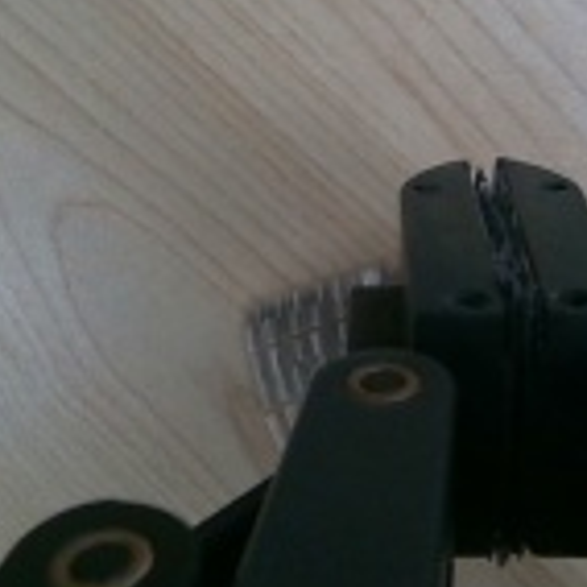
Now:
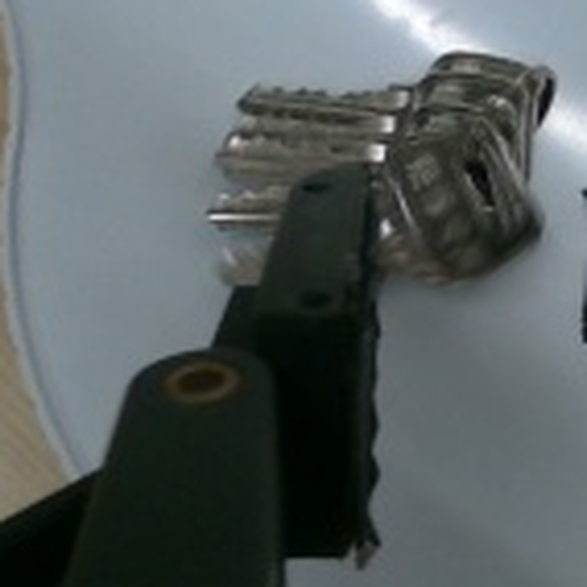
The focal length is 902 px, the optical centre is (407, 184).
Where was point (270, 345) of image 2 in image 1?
on the gripper
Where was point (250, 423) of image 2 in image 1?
on the gripper
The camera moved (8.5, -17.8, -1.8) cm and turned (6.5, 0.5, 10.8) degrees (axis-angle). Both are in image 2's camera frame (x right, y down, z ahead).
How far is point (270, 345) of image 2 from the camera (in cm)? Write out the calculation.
Same point in image 1: it moves with the camera, so can't triangulate
Estimated depth ≈ 7.5 cm
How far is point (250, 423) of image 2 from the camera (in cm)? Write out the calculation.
Same point in image 1: it moves with the camera, so can't triangulate
Estimated depth ≈ 6.6 cm
